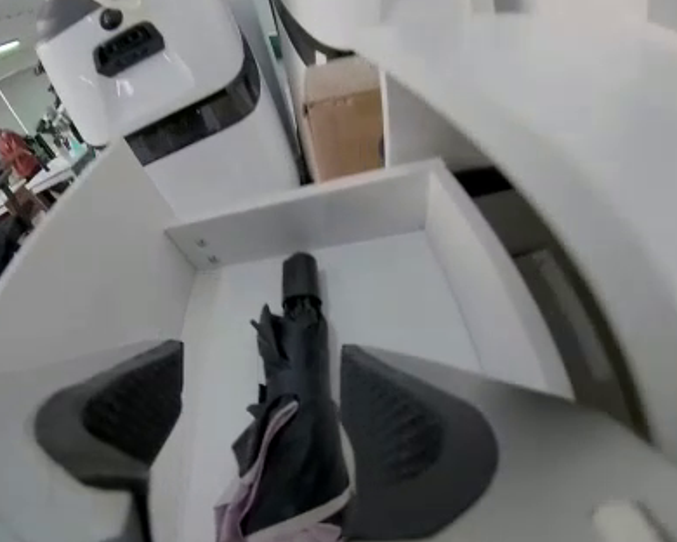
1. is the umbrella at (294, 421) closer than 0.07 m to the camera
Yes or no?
No.
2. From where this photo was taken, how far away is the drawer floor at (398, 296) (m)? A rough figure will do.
0.28
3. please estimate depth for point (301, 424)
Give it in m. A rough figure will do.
0.18
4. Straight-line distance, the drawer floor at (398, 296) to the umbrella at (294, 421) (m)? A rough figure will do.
0.15
